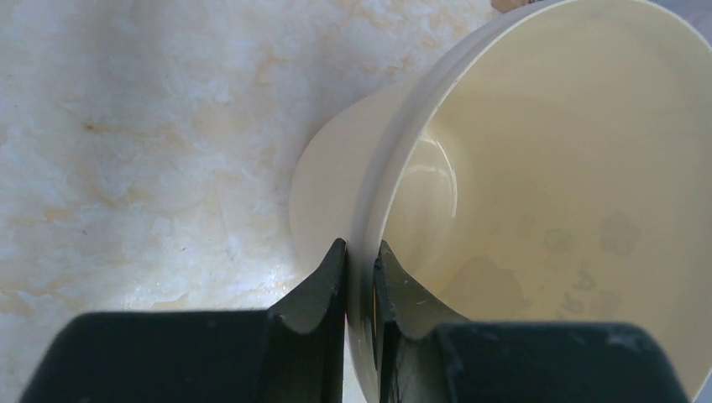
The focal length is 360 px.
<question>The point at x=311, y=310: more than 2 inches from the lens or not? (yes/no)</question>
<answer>Yes.</answer>
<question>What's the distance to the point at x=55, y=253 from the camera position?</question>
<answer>27.8 centimetres.</answer>
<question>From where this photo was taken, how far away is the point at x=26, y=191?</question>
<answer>26.5 centimetres.</answer>
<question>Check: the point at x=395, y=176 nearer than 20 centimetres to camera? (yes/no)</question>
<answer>Yes.</answer>
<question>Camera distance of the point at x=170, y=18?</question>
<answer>30.2 centimetres.</answer>
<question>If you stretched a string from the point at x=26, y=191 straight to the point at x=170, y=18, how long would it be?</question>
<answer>17.4 centimetres.</answer>
